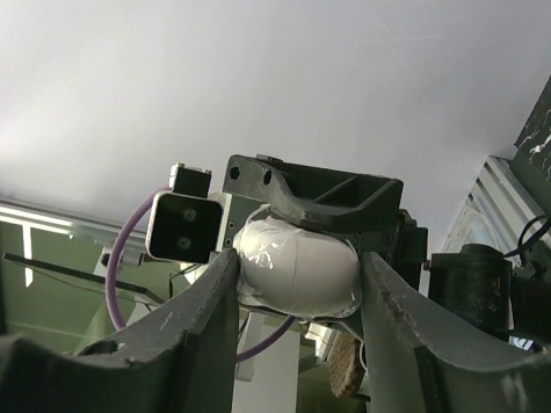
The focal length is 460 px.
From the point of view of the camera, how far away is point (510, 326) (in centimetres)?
41.8

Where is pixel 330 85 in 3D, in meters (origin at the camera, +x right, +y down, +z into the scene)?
(0.081, -0.179, 0.664)

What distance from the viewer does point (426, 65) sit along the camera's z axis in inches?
24.93

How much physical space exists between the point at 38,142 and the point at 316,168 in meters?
0.658

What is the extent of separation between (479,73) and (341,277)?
0.608 metres

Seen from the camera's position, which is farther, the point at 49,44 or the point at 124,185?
the point at 124,185

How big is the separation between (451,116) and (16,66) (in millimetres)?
651

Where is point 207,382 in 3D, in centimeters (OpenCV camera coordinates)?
(-1.2, 3.1, 8.0)

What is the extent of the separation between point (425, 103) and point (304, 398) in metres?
2.601

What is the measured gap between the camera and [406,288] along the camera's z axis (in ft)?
0.340

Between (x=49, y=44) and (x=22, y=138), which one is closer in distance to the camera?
(x=49, y=44)

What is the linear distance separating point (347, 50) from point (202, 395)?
622mm

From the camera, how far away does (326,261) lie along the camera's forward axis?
0.131 m

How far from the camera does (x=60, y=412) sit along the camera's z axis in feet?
0.136

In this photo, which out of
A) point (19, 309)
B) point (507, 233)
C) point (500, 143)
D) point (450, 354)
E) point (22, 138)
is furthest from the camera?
point (19, 309)

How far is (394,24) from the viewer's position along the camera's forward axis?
23.99 inches

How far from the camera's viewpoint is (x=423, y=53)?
626 millimetres

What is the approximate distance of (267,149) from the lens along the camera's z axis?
727 mm

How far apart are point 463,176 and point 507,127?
10.3 cm

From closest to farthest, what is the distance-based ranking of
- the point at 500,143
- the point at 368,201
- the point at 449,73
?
the point at 368,201, the point at 449,73, the point at 500,143

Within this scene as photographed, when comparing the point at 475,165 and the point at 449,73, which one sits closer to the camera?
the point at 449,73

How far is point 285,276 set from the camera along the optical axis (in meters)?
0.129

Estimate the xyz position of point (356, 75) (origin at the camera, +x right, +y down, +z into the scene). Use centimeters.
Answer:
(11.9, -19.0, 65.2)
